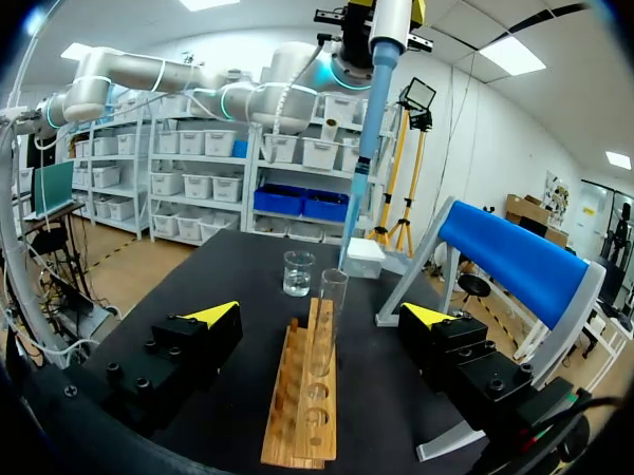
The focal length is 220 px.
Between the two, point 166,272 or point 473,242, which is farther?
point 166,272

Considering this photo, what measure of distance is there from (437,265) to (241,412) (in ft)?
9.310

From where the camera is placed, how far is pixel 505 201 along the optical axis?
2330mm

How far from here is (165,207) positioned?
85.72 inches

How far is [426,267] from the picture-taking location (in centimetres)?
245.8

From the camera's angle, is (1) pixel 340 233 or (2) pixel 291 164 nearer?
(2) pixel 291 164

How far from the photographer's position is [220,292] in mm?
431

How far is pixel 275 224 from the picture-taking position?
2175mm

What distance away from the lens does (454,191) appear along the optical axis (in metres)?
2.324

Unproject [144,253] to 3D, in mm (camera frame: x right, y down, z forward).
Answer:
(-1764, 187, 1773)

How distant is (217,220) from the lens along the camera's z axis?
206.5 cm

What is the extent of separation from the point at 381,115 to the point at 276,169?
2.340 meters

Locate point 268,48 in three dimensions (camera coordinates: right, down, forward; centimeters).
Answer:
(-56.0, -212.0, 178.9)

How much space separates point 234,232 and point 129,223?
2.443 m

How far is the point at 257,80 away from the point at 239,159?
105.2 centimetres

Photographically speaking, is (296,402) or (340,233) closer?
(296,402)

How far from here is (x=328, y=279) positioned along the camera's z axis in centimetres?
16.6
